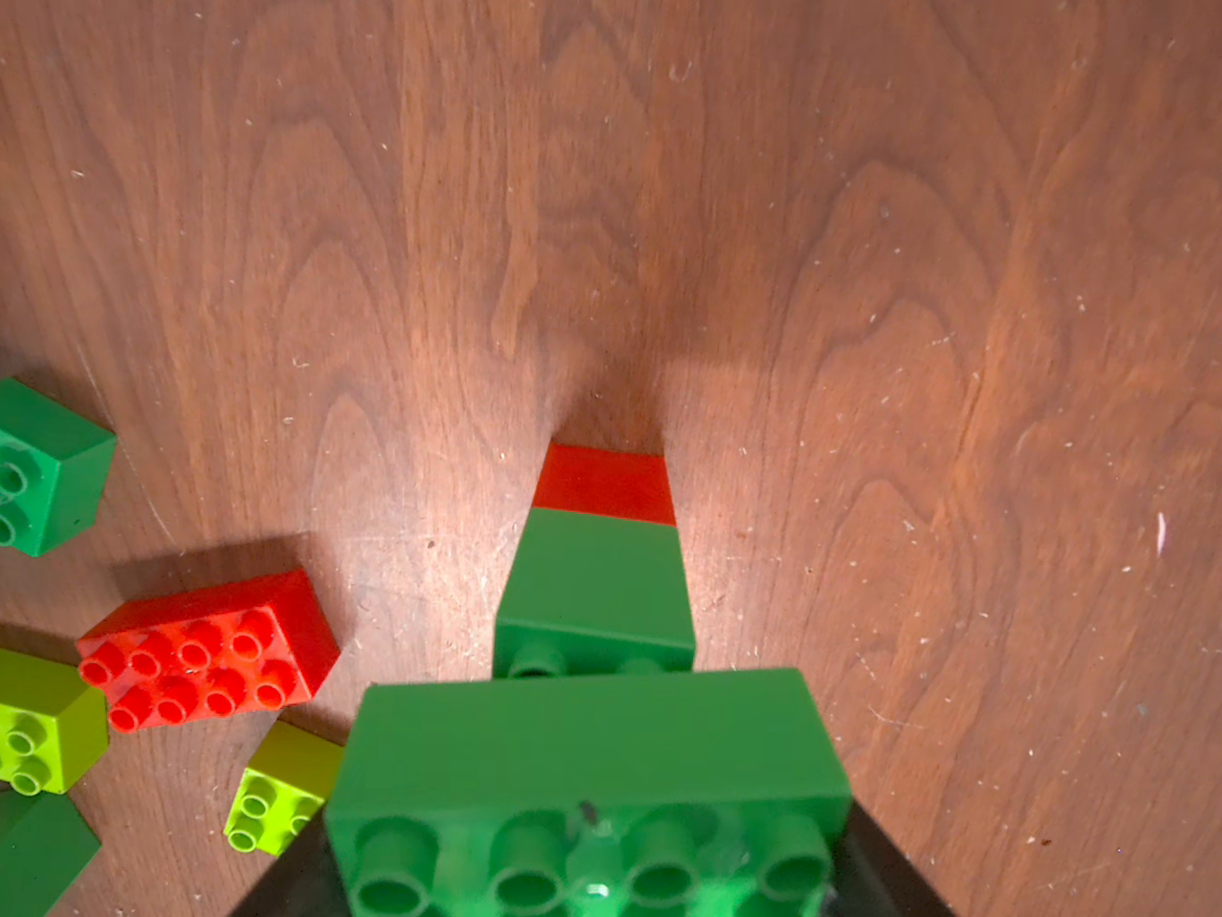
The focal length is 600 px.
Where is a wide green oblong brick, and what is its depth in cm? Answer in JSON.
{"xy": [592, 769], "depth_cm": 7.2}
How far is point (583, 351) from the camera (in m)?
0.16
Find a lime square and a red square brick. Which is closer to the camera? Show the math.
Lime square: pixel (280, 786), depth ≈ 18.8 cm
Red square brick: pixel (606, 483), depth ≈ 14.6 cm
Comparison: 14.6 < 18.8
Closer: red square brick
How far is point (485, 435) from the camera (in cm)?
16.6
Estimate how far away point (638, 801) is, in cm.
6.9
